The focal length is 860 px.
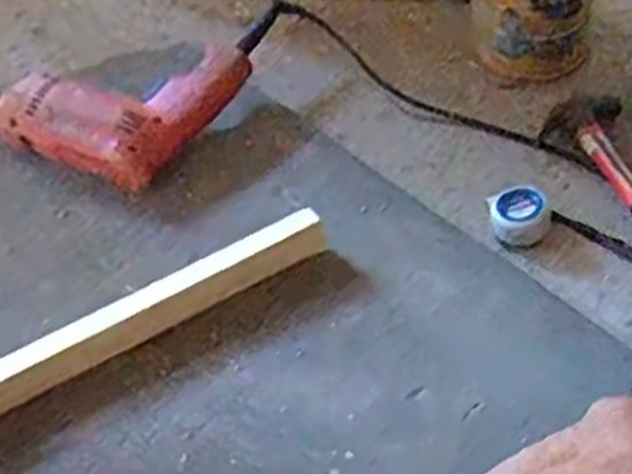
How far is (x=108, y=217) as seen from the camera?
83.9 cm

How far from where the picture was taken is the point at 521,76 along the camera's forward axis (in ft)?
2.919

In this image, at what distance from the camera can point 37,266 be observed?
81.4cm

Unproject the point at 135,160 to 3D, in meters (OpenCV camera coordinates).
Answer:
(-0.155, -0.066, 0.833)

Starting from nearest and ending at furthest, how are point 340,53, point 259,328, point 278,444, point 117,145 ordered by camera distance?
point 278,444
point 259,328
point 117,145
point 340,53

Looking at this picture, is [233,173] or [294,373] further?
[233,173]

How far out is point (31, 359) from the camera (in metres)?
0.700

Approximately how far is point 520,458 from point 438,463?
0.386 meters

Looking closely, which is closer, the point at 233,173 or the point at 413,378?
the point at 413,378

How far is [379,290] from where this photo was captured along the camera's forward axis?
74.8cm

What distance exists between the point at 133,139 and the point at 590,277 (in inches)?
16.84

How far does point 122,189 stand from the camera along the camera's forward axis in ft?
2.808

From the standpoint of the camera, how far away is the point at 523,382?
2.200 feet

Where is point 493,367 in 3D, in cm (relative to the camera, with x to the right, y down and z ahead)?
(14.3, 10.6, 68.2)

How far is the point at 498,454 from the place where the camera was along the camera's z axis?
628 millimetres

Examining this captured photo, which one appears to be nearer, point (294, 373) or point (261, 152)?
point (294, 373)

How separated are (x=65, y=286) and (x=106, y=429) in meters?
0.149

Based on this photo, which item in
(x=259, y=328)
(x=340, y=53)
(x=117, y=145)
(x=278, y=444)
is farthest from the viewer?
(x=340, y=53)

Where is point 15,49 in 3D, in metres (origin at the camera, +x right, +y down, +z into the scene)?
(-0.312, -0.198, 1.043)

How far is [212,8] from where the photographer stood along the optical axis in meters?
1.042

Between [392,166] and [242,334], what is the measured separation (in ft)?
0.766

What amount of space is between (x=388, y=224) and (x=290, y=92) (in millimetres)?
223

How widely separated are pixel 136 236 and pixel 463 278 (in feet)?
0.959
